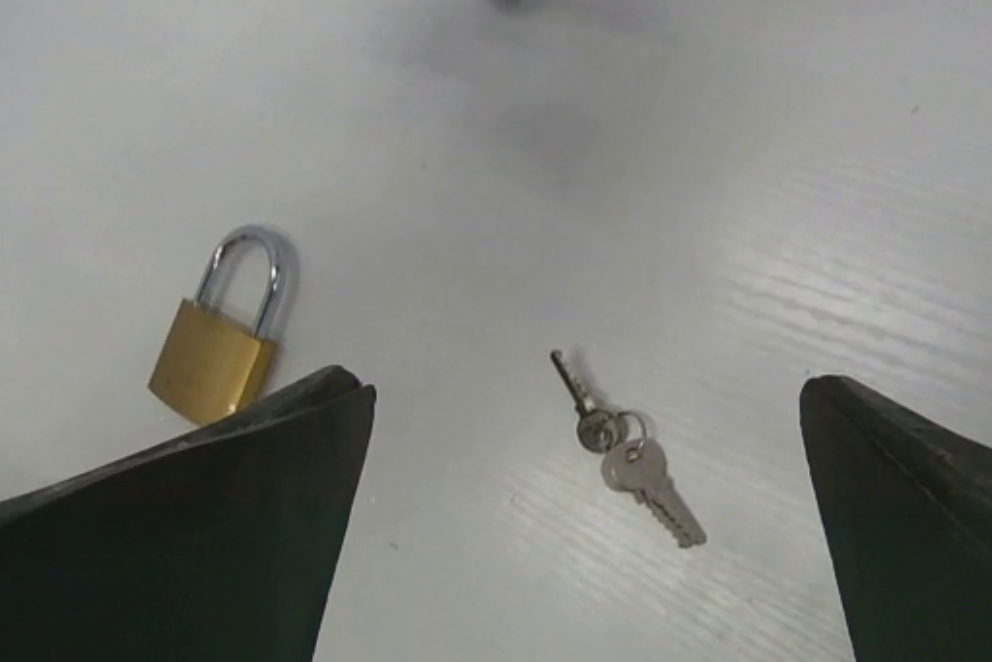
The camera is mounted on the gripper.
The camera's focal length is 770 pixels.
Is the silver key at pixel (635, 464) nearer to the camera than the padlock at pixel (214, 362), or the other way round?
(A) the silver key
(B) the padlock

A

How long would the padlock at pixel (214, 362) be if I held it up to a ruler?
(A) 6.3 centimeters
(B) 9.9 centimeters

B

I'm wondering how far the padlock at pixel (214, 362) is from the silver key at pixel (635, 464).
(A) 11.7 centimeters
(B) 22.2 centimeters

B

